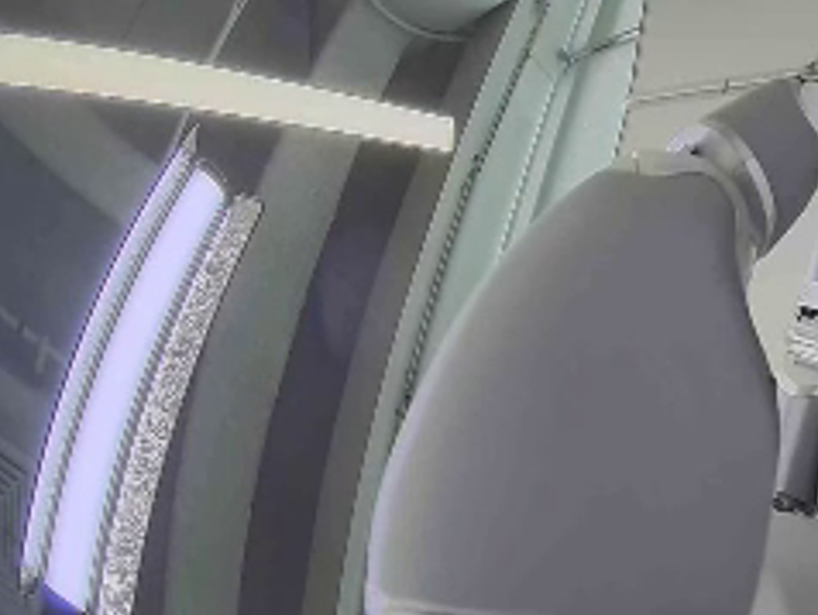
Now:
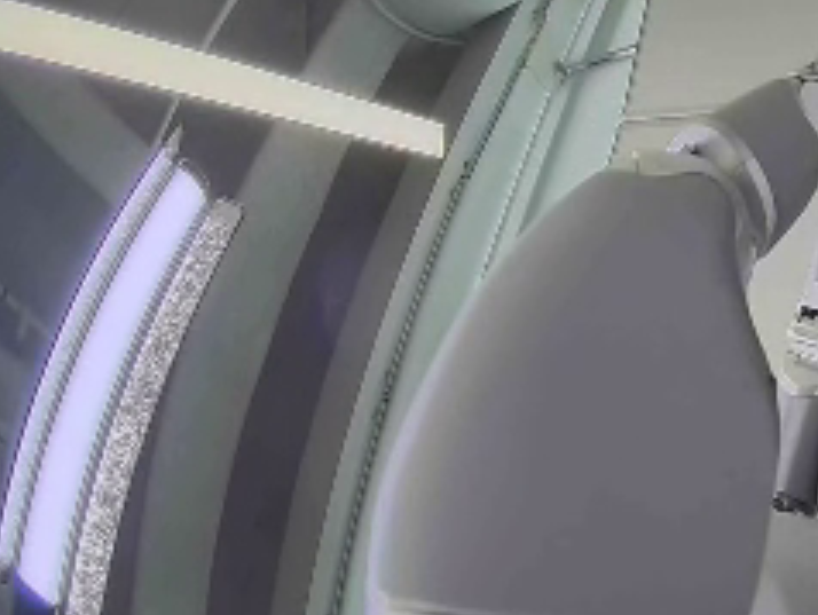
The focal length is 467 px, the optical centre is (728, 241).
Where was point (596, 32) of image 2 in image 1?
[598, 17]
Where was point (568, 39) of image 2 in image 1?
[571, 25]
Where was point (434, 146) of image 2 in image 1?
[445, 141]
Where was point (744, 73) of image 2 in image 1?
[749, 46]
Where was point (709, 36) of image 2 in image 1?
[712, 11]
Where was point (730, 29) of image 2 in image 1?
[733, 3]
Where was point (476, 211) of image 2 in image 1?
[487, 203]
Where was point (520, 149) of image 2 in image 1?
[529, 139]
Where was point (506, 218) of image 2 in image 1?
[518, 208]
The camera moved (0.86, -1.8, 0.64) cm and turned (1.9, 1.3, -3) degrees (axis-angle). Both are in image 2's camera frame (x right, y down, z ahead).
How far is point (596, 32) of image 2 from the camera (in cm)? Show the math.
Same point in image 1: (598, 17)
Lens distortion: too large to triangulate
Depth ≈ 203.6 cm
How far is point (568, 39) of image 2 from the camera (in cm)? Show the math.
Same point in image 1: (571, 25)
Lens distortion: too large to triangulate
Depth ≈ 210.3 cm
